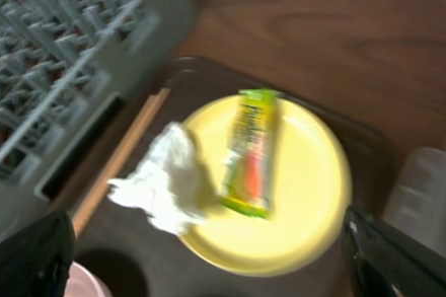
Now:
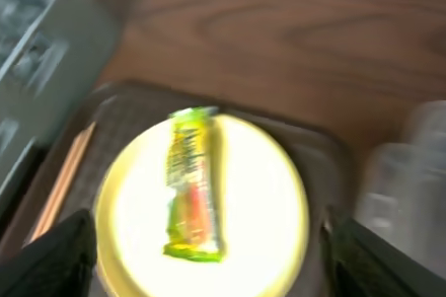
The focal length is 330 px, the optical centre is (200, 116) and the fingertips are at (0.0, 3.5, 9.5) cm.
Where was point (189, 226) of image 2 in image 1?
[244, 185]
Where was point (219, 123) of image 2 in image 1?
[283, 106]
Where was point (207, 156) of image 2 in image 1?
[268, 132]
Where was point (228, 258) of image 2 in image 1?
[275, 218]
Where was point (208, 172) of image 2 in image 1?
[267, 146]
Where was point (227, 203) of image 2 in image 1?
[280, 173]
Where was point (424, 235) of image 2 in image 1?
out of view
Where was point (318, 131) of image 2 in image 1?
[368, 128]
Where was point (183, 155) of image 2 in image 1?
[247, 126]
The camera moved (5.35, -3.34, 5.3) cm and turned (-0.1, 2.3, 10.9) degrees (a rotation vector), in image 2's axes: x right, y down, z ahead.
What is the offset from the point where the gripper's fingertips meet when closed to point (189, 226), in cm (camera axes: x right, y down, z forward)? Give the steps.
In image 1: (244, 185)
Lens distortion: small
Without the rotation = (244, 185) rotated by (0.1, -2.3, -10.9) degrees = (243, 176)
Disparity in x = 243 − 189 = 54 px
Pixels from centre = 243 − 200 = 43 px
Depth = (focal length × move right − pixels from centre × move ahead) / disparity = (330 × 5.35 − 43 × 5.3) / 54 = (1765.5 − 227.9) / 54 = 1537.6 / 54 = 28.5 cm
Right of the camera = (x − centre x) × depth / focal length = (189 − 200) × 28.5 / 330 = -0.9 cm
Down from the camera = (y − centre y) × depth / focal length = (226 − 116) × 28.5 / 330 = 9.5 cm
From the fingertips = (right, down, depth) − fingertips = (-0.9, 9.5, 28.5) − (0.0, 3.5, 9.5) = (-0.9, 6.0, 19.0) cm
Would the fingertips close on that exact spot? no
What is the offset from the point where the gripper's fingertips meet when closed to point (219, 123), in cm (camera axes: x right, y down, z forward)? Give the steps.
In image 1: (283, 106)
Lens distortion: small
Without the rotation = (283, 106) rotated by (0.1, -2.3, -10.9) degrees = (266, 91)
Disparity in x = 266 − 219 = 47 px
Pixels from centre = 266 − 200 = 66 px
Depth = (focal length × move right − pixels from centre × move ahead) / disparity = (330 × 5.35 − 66 × 5.3) / 47 = (1765.5 − 349.8) / 47 = 1415.7 / 47 = 30.1 cm
Right of the camera = (x − centre x) × depth / focal length = (219 − 200) × 30.1 / 330 = 1.7 cm
Down from the camera = (y − centre y) × depth / focal length = (123 − 116) × 30.1 / 330 = 0.6 cm
From the fingertips = (right, down, depth) − fingertips = (1.7, 0.6, 30.1) − (0.0, 3.5, 9.5) = (1.7, -2.9, 20.6) cm
Would the fingertips close on that exact spot? no
